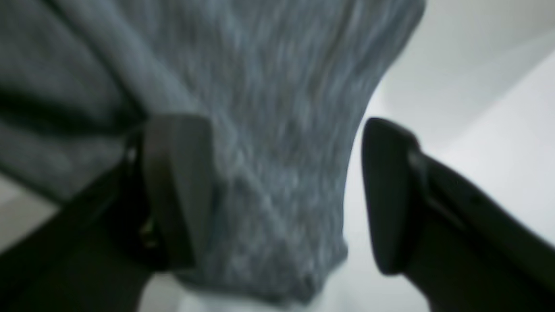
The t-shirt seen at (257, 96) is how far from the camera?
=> 6.5 inches
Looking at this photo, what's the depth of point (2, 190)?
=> 5.1 inches
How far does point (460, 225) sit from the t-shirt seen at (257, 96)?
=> 4.4 inches
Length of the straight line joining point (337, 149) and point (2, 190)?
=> 5.4 inches
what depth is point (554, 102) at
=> 10.7 inches
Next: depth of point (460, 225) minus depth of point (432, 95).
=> -5.7 inches
